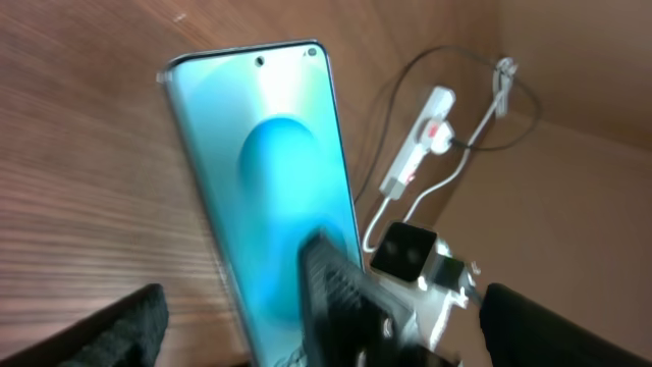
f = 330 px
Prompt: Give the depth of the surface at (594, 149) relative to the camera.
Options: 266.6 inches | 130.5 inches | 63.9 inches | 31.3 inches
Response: 31.3 inches

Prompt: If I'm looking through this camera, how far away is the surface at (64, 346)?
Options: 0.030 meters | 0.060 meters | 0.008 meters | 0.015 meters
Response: 0.060 meters

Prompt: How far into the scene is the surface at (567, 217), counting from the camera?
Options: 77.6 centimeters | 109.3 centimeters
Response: 77.6 centimeters

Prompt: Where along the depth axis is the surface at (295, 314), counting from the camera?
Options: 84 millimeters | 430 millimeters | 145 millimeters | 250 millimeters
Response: 145 millimeters

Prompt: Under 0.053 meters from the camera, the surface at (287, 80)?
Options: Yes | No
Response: No

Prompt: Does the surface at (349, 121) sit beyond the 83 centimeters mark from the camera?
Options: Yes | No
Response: No

